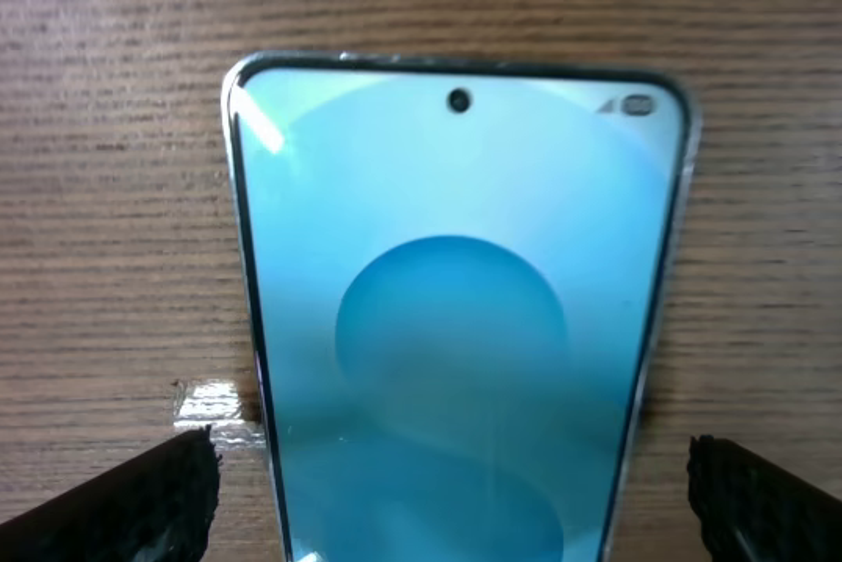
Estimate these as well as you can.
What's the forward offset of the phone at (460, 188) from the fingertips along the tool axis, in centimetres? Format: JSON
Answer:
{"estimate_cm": 1.1}
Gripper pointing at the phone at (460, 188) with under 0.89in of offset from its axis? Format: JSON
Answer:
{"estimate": false}
